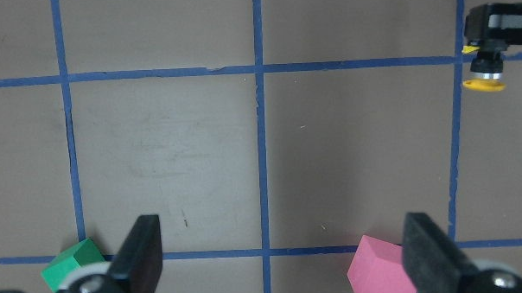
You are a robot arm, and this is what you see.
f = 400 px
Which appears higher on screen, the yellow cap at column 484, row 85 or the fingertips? the yellow cap at column 484, row 85
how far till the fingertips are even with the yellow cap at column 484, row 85 214 mm
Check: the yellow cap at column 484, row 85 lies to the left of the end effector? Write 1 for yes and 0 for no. 0
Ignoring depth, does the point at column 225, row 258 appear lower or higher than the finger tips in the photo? lower
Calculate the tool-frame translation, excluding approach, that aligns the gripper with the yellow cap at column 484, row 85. right 190 mm, up 30 mm
